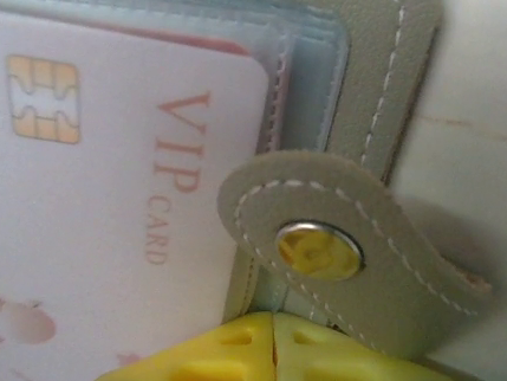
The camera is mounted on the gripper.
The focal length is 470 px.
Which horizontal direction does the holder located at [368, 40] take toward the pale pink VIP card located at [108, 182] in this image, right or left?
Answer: left
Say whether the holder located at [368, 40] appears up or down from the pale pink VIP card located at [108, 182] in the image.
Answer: up
